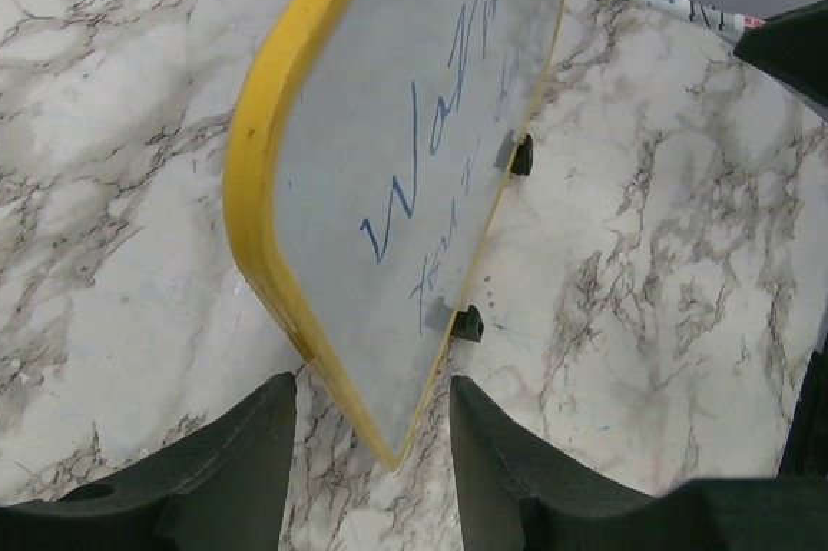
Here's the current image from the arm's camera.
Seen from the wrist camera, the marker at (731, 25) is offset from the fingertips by 16.8 cm right.
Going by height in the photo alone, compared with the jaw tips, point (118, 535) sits lower.
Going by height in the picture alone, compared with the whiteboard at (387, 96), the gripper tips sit lower.
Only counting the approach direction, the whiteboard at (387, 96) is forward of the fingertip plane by 4.2 cm.
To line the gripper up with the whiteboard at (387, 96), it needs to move 0.5 cm right.
